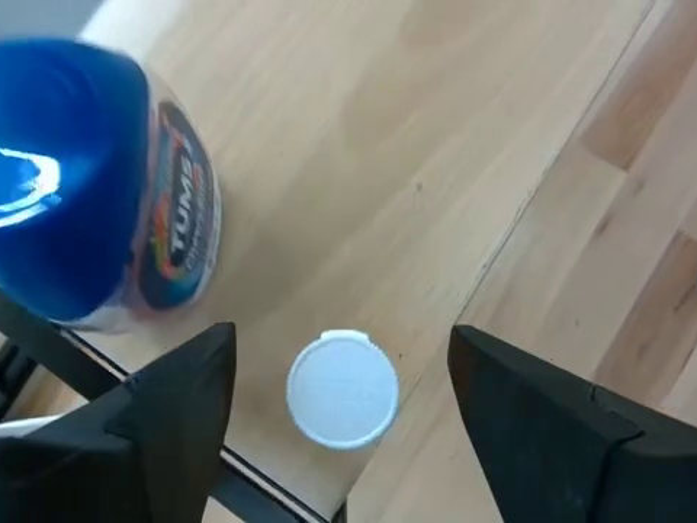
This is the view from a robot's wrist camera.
Relative to my fingertips, how far to the side is the white-capped bottle @ (343, 388)? -> left by 0.2 cm
